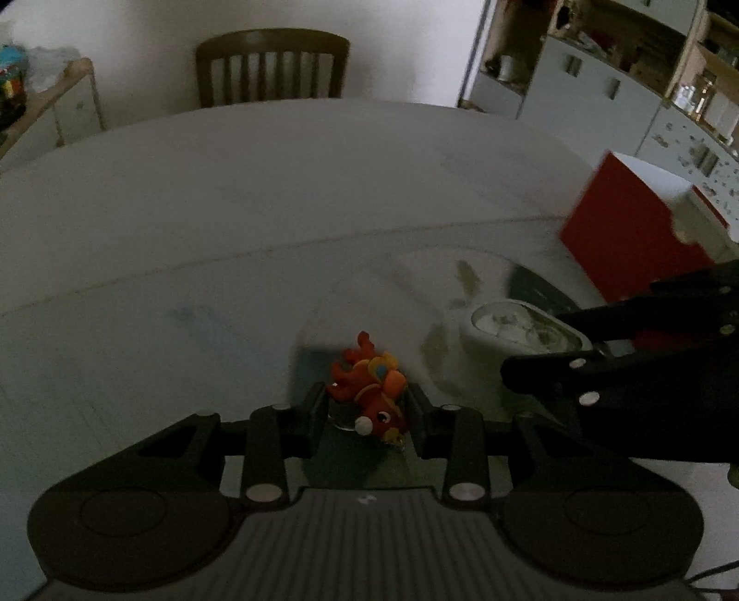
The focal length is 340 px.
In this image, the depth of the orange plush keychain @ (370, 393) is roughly 15.1 centimeters.
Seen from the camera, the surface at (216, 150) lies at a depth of 31.5 centimeters.
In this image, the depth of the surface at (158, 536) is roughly 4.1 centimeters.
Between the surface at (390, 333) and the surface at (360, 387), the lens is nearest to the surface at (360, 387).
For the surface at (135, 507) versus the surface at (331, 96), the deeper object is the surface at (331, 96).
